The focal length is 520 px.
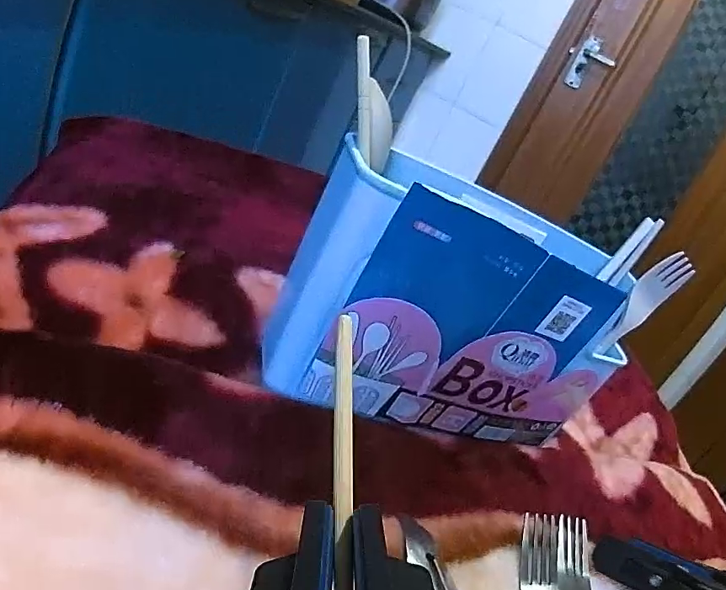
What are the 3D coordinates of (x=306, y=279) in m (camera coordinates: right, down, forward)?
(-0.024, -0.007, 0.227)

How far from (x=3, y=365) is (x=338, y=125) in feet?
3.642

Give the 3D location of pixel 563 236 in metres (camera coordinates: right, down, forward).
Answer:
(0.114, -0.036, 0.282)

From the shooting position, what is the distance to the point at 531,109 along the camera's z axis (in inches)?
55.00

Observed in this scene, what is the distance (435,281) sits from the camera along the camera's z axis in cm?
21.0

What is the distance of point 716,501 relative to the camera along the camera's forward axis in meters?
0.338

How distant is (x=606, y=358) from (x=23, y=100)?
0.569m

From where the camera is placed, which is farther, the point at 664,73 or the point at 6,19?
the point at 664,73

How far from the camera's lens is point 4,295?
0.225m

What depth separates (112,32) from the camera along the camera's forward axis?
491mm

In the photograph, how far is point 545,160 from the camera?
4.689 feet

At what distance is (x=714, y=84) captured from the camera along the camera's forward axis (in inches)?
45.55

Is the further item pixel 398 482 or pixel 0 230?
pixel 0 230

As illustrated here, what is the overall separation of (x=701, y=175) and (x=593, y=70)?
430mm

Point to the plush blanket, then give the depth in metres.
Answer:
(21, 564), 0.121 metres

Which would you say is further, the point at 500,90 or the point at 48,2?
the point at 500,90

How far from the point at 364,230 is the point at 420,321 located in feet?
0.154

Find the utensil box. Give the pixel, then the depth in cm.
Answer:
(443,310), 21.7 cm

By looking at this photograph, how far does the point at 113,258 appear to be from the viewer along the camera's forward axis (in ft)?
0.883
